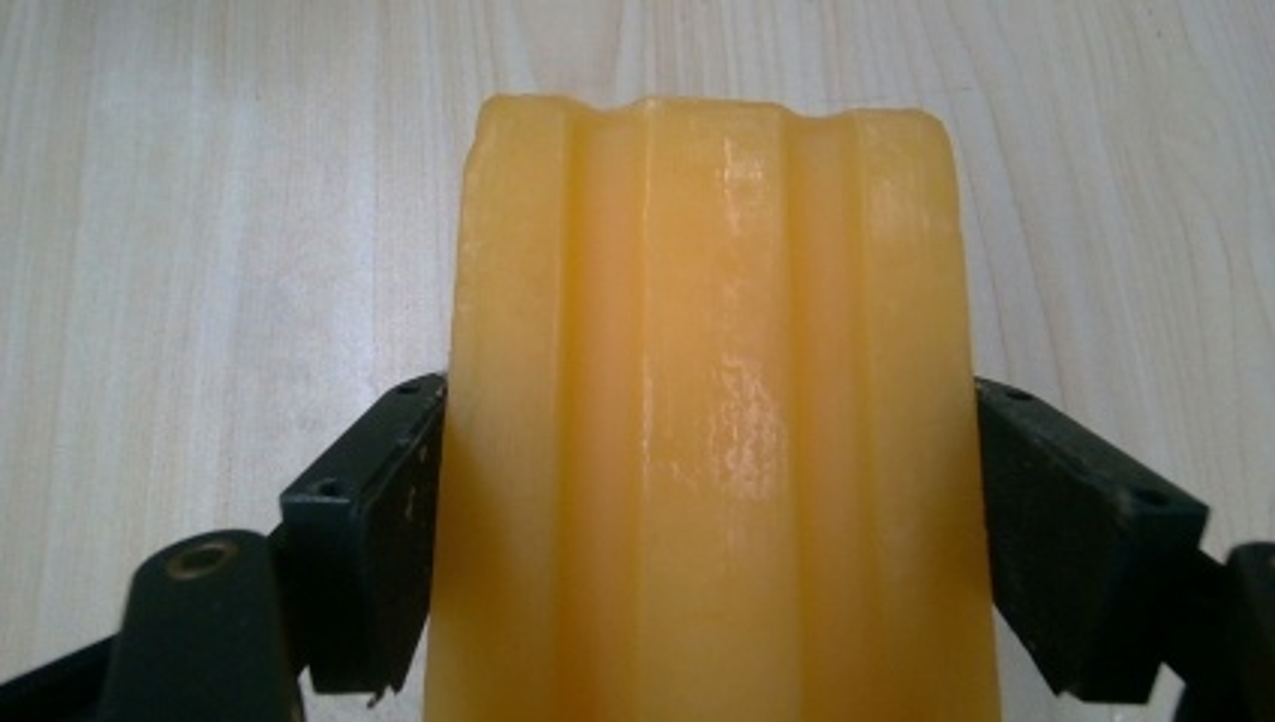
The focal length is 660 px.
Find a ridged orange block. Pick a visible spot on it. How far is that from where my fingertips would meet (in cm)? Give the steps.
Where the fingertips would meet: at (688, 398), depth ~ 11.2 cm
Ridged orange block: at (711, 564), depth ~ 7.7 cm
Ahead = object depth - fingertip depth = 7.7 - 11.2 = -3.5 cm
Right of the fingertips ~ 0.0 cm
Down from the fingertips ~ 1.7 cm
Distance = sqrt(ahead**2 + right**2 + down**2) = sqrt((-3.5)**2 + 0.0**2 + 1.7**2) = 3.9 cm
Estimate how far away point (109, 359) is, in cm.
17.7
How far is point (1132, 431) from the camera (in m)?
0.174
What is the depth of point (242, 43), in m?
0.197
